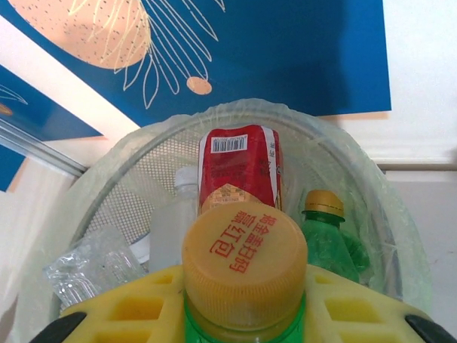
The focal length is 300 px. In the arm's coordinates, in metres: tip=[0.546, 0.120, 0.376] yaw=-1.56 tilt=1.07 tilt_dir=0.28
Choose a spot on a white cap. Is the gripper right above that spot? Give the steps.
White cap: at (186, 174)
Going straight down, the gripper lands at: (244, 280)
Error right in the image ≈ -0.117 m
Error up in the image ≈ 0.131 m
Image right, in the arm's axes = (cos(yaw), sin(yaw)) = (cos(-1.56), sin(-1.56)) = (0.011, -1.000)
Image up, in the arm's axes = (-sin(yaw), cos(yaw)) = (1.000, 0.011)
Move = error right × image right + error up × image up = -0.117 × (0.011, -1.000) + 0.131 × (1.000, 0.011) = (0.130, 0.118) m
New position = tip + move = (0.546, 0.120) + (0.130, 0.118) = (0.676, 0.238) m
Distance to move = √(0.130² + 0.118²) = 0.176 m
Lined up (within 0.02 m)? 0.176 ≥ 0.02, so no
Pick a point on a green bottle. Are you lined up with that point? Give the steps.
Green bottle: at (329, 254)
Going straight down, the gripper lands at: (244, 280)
Error right in the image ≈ 0.016 m
Error up in the image ≈ 0.026 m
Image right, in the arm's axes = (cos(yaw), sin(yaw)) = (cos(-1.56), sin(-1.56)) = (0.011, -1.000)
Image up, in the arm's axes = (-sin(yaw), cos(yaw)) = (1.000, 0.011)
Move = error right × image right + error up × image up = 0.016 × (0.011, -1.000) + 0.026 × (1.000, 0.011) = (0.026, -0.016) m
New position = tip + move = (0.546, 0.120) + (0.026, -0.016) = (0.572, 0.104) m
Distance to move = √(0.026² + (-0.016)²) = 0.031 m
Lined up (within 0.02 m)? 0.031 ≥ 0.02, so no
